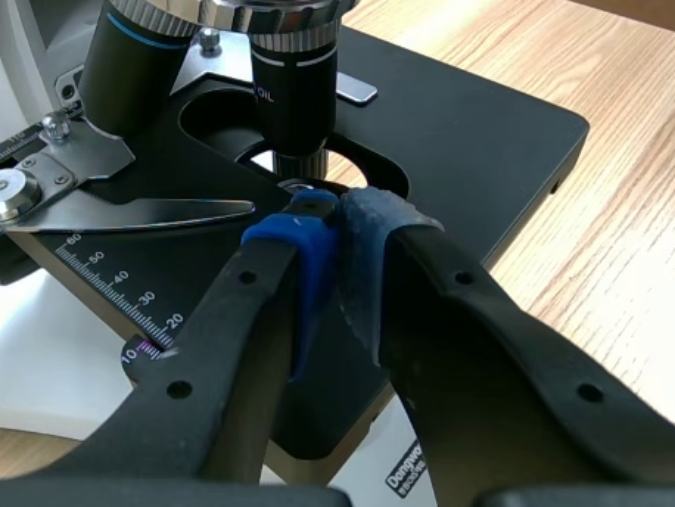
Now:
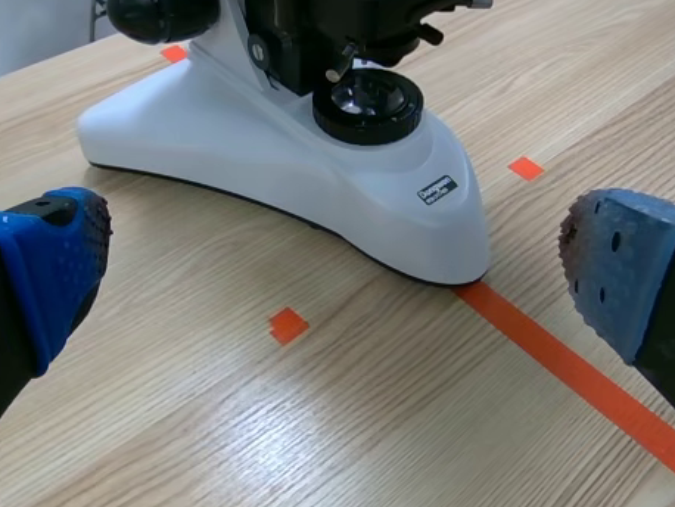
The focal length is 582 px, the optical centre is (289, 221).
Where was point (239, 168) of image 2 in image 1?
hidden
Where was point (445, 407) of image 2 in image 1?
out of view
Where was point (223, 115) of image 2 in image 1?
[98, 365]
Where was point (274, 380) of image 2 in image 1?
out of view
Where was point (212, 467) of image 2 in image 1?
out of view
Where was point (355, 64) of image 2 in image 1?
hidden
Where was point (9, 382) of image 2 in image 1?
on the gripper
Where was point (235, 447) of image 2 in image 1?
out of view
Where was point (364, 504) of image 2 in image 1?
out of view
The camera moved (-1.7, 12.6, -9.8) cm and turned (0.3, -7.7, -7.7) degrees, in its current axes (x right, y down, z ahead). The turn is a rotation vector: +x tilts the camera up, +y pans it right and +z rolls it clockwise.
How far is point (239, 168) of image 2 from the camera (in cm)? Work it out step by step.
Same point in image 1: hidden, so can't triangulate
Depth by eye: about 36.9 cm
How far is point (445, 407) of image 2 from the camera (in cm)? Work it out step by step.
Same point in image 1: out of view, so can't triangulate
Depth by eye: about 29.2 cm
